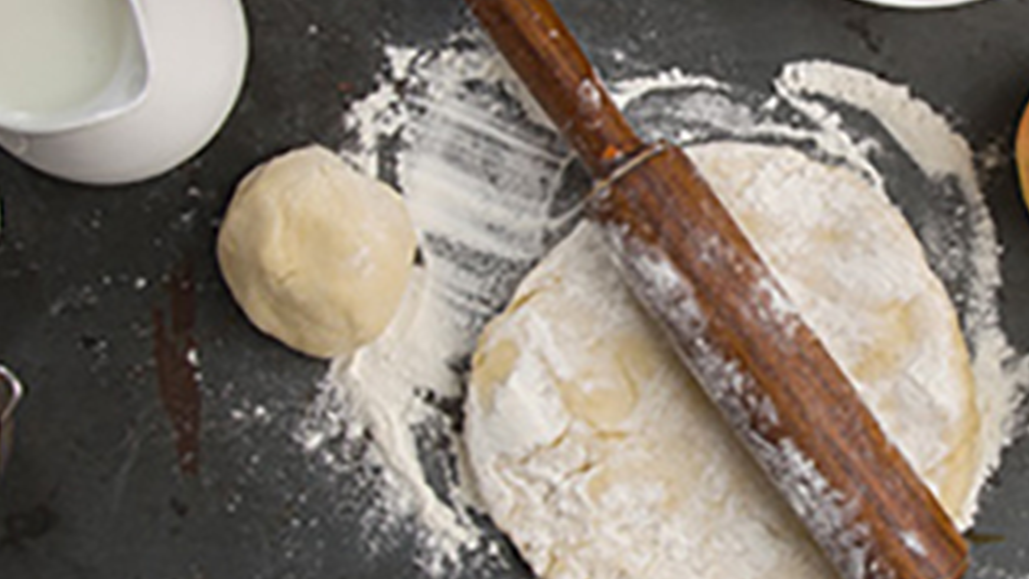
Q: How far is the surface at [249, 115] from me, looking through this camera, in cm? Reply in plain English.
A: From the viewpoint of this photo, the surface at [249, 115] is 53.5 cm away.
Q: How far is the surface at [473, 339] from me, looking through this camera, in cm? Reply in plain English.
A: From the viewpoint of this photo, the surface at [473, 339] is 53.0 cm away.
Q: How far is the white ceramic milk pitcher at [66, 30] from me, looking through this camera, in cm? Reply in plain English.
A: From the viewpoint of this photo, the white ceramic milk pitcher at [66, 30] is 48.4 cm away.
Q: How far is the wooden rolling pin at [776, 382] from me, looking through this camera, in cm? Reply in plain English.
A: From the viewpoint of this photo, the wooden rolling pin at [776, 382] is 48.6 cm away.
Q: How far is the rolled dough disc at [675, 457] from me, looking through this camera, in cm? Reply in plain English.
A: From the viewpoint of this photo, the rolled dough disc at [675, 457] is 51.3 cm away.
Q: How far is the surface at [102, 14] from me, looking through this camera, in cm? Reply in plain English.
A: From the viewpoint of this photo, the surface at [102, 14] is 48.4 cm away.
